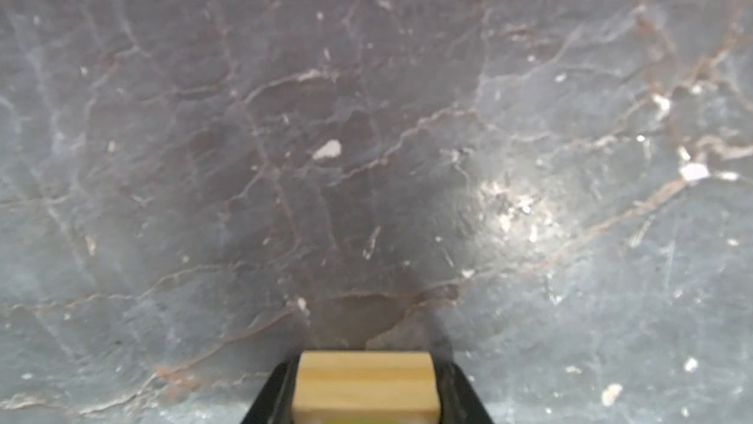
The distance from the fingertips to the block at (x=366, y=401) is 15 millimeters.
